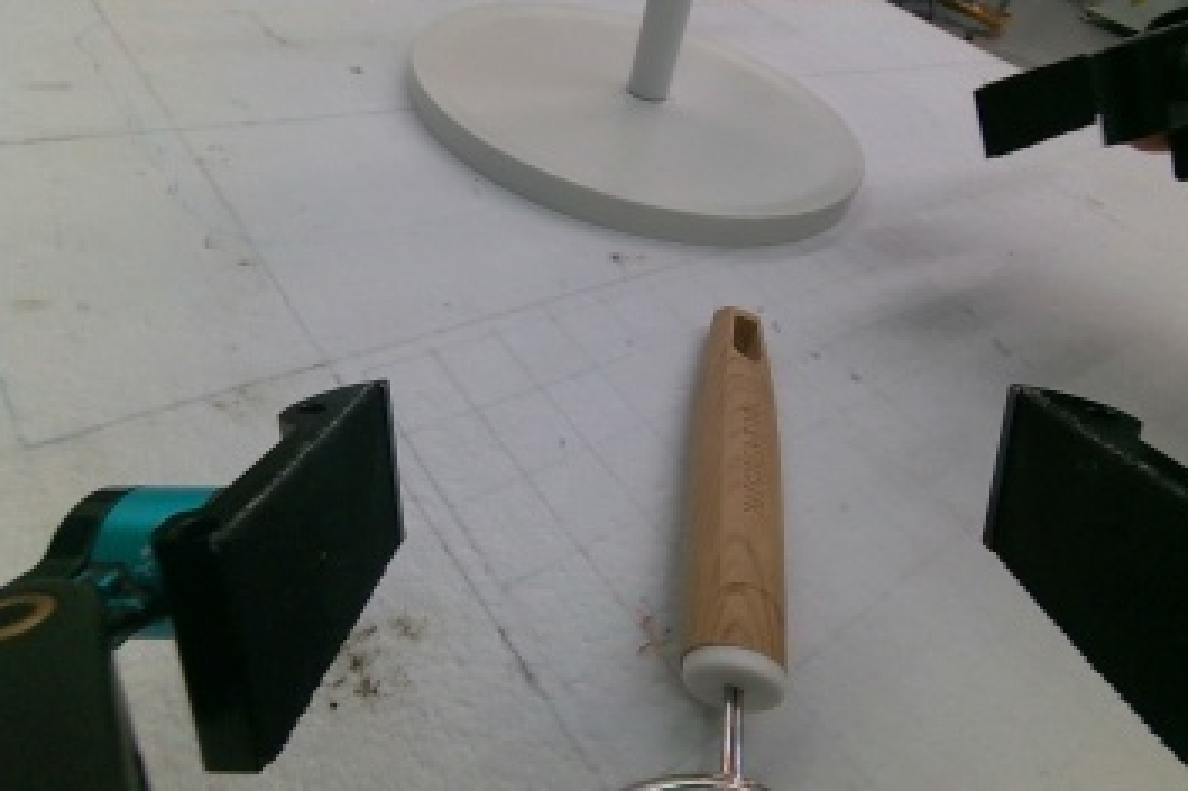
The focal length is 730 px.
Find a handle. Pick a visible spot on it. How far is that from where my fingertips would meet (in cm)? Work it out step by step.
Where the fingertips would meet: pixel (685, 435), depth ≈ 11.4 cm
Handle: pixel (735, 647), depth ≈ 13.6 cm
Ahead = object depth - fingertip depth = 13.6 - 11.4 = 2.2 cm
Right of the fingertips ≈ 1.1 cm
Down from the fingertips ≈ 4.1 cm
Straight-line distance = √(ahead² + right² + down²) = √(2.2² + 1.1² + 4.1²) = 4.8 cm
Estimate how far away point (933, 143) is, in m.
0.412
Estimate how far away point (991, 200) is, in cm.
37.3
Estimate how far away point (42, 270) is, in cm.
18.9
